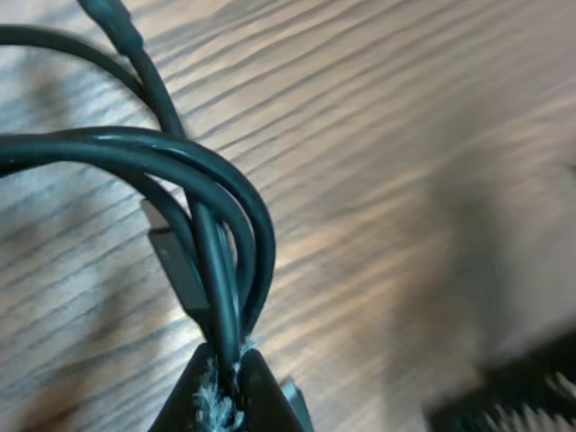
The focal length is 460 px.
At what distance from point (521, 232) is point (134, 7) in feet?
0.79

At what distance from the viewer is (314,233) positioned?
0.20m

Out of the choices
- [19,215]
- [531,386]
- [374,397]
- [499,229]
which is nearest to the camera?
[19,215]

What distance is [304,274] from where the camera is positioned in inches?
7.79

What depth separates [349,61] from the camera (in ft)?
0.72

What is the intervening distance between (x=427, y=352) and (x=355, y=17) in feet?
0.55

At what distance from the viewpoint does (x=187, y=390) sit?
71 mm

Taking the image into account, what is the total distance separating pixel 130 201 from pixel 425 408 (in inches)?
6.73

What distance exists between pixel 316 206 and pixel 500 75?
0.16m

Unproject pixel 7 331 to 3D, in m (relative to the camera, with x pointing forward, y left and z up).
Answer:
(0.136, 0.089, -0.037)

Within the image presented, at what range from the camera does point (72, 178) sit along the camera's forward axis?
0.15m

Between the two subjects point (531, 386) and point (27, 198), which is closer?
point (27, 198)

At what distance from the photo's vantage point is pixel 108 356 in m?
0.15

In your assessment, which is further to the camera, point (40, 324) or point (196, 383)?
point (40, 324)

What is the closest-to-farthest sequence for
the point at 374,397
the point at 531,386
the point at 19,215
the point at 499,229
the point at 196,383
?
1. the point at 196,383
2. the point at 19,215
3. the point at 531,386
4. the point at 374,397
5. the point at 499,229

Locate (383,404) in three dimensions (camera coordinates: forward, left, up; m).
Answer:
(0.216, -0.043, -0.086)

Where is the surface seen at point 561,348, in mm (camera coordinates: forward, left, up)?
(163, -90, -44)

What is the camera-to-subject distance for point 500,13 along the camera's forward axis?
0.29 m

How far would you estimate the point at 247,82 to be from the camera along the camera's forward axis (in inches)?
7.48

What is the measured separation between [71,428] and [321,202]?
130mm

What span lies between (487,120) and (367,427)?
0.18 metres

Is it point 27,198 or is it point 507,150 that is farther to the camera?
point 507,150

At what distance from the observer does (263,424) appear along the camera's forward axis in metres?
0.06
